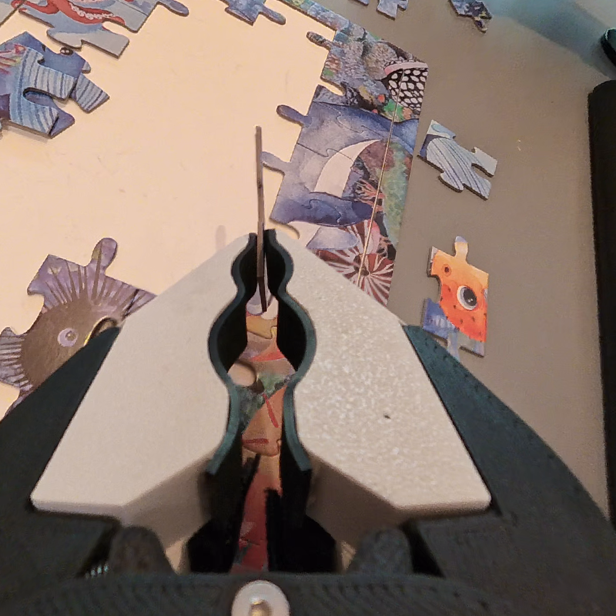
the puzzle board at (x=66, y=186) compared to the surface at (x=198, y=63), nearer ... the puzzle board at (x=66, y=186)
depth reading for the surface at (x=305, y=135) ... 23.5 cm
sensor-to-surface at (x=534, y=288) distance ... 26.0 cm
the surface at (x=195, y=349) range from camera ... 8.8 cm
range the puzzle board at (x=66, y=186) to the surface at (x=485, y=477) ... 17.5 cm
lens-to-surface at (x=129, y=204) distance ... 18.3 cm
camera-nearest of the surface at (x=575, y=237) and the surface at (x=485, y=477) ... the surface at (x=485, y=477)
